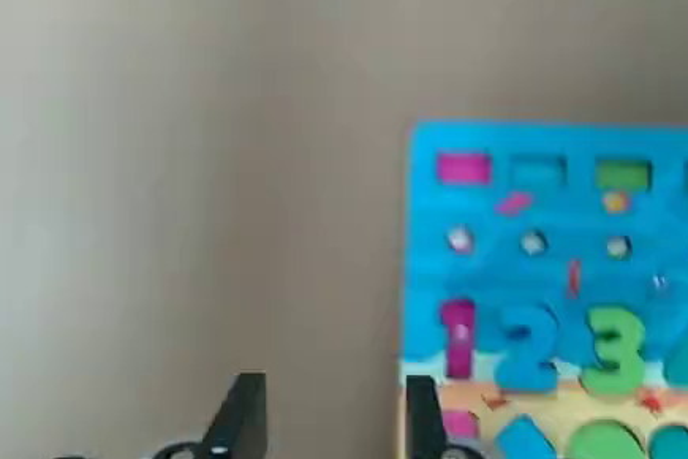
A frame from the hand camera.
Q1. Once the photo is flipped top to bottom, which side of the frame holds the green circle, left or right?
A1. right

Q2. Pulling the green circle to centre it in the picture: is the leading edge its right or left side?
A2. left

